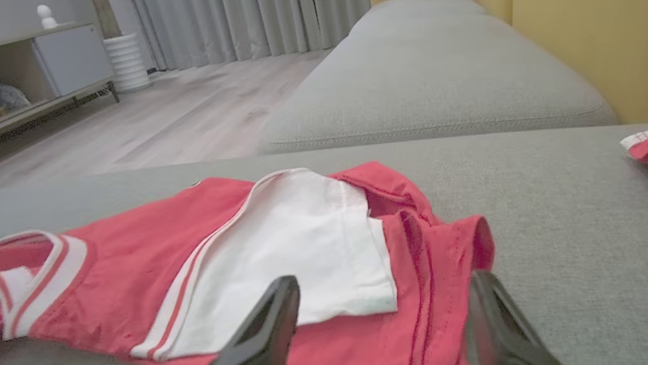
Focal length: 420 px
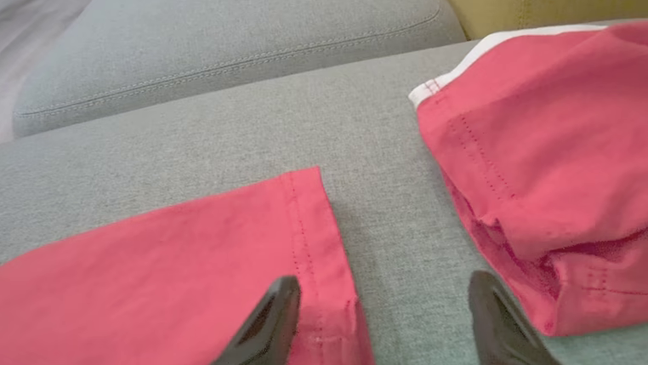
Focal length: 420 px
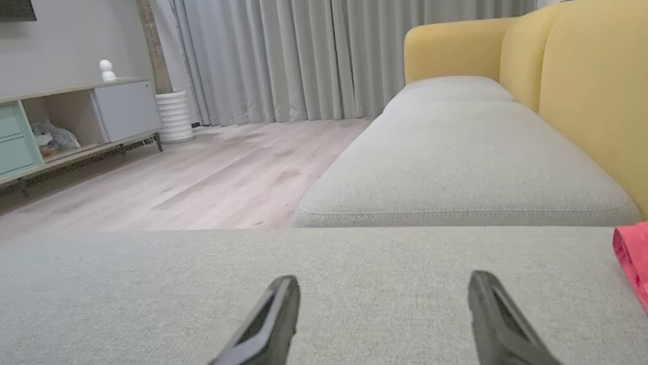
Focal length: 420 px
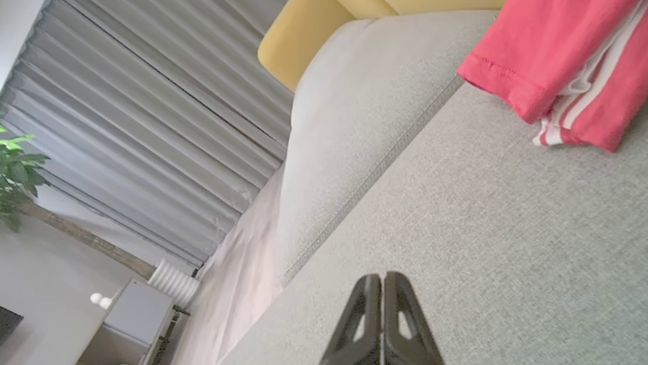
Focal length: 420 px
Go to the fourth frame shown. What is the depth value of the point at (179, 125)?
about 13.0 feet
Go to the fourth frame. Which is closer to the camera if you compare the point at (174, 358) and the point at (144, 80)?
the point at (174, 358)
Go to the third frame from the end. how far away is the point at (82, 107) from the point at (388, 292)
about 1.5 feet
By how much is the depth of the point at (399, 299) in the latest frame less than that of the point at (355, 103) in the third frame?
12.7 feet
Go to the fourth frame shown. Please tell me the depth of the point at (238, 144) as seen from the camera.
about 13.2 feet
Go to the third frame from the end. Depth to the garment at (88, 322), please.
about 0.5 feet
